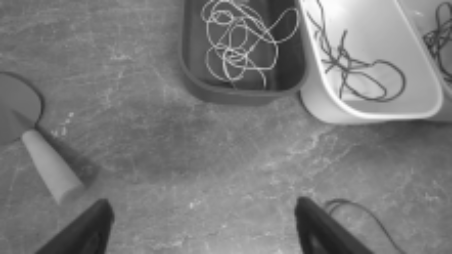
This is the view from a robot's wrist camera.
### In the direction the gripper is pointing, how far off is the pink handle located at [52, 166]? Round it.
9 cm

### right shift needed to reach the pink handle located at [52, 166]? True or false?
false

